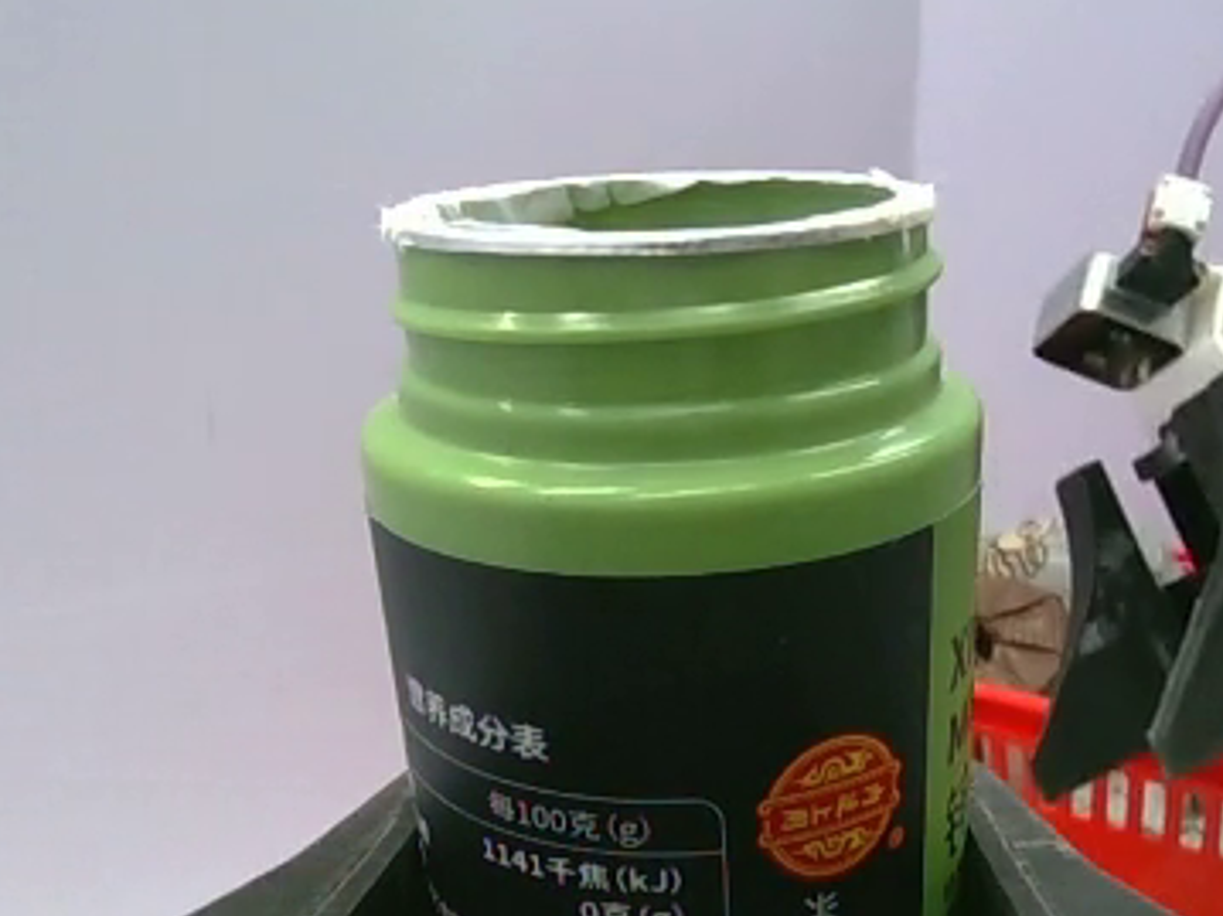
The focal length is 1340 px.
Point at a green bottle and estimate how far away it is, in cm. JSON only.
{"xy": [676, 447], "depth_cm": 9.0}
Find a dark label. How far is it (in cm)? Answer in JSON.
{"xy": [669, 771], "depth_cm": 9.5}
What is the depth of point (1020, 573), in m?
0.72
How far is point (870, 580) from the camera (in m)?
0.10
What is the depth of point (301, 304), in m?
0.69
